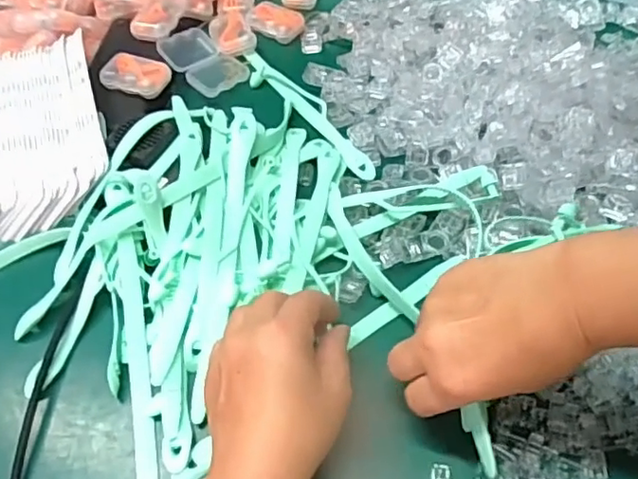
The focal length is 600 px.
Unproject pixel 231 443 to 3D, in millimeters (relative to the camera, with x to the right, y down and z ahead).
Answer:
(-43, 100, 297)

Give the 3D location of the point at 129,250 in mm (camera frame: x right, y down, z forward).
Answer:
(-131, 8, 417)

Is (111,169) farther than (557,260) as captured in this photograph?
Yes

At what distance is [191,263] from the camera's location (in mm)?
411

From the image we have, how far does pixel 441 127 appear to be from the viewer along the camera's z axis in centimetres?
48.0

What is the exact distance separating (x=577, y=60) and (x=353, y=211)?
8.68 inches

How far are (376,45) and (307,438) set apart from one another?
38.0 cm

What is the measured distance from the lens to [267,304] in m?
0.347

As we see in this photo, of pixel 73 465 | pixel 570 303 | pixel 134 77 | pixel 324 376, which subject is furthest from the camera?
pixel 134 77

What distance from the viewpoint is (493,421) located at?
1.176 ft

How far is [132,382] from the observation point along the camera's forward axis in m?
0.384

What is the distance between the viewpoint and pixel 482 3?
554mm

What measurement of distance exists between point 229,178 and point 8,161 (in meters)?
0.165

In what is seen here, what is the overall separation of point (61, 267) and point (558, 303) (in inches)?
13.35

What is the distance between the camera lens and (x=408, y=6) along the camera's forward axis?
1.920ft

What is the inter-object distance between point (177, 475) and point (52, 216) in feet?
0.704

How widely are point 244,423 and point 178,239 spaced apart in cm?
17.1

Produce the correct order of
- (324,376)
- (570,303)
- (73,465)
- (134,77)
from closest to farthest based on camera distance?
(570,303), (324,376), (73,465), (134,77)

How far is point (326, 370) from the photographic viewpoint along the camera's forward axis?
325 millimetres

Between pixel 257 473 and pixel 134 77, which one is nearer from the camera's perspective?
pixel 257 473

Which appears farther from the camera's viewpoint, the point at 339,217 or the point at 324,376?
the point at 339,217

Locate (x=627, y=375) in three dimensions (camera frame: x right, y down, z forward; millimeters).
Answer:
(189, 83, 365)

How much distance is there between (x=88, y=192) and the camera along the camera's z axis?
43.8 centimetres
